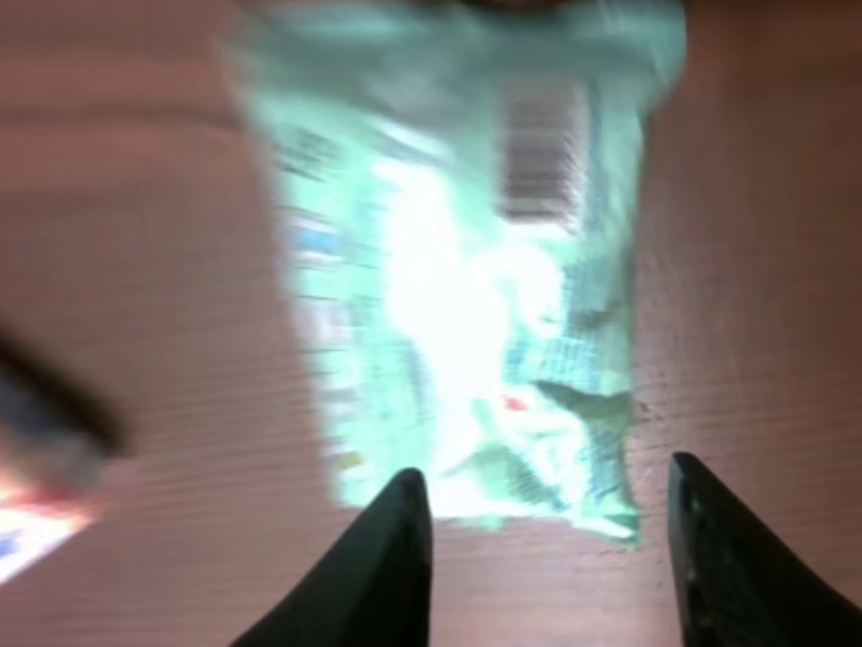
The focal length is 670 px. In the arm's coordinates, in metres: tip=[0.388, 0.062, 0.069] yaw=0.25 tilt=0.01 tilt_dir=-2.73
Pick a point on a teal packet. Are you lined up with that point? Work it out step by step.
Teal packet: at (445, 116)
Spot straight below the gripper: (533, 293)
Gap right in the picture ~ -0.018 m
Gap up in the picture ~ 0.042 m
Picture right, in the arm's axes = (cos(yaw), sin(yaw)) = (cos(0.25), sin(0.25)) = (0.969, 0.247)
Picture up, in the arm's axes = (-sin(yaw), cos(yaw)) = (-0.247, 0.969)
Move = gap right * picture right + gap up * picture up = -0.018 * (0.969, 0.247) + 0.042 * (-0.247, 0.969) = (-0.028, 0.036) m
Target = tip + move = (0.388, 0.062) + (-0.028, 0.036) = (0.360, 0.098) m
Length of the move = sqrt((-0.028)**2 + 0.036**2) = 0.046 m
Lined up (within 0.02 m)? 0.046 >= 0.02, so no
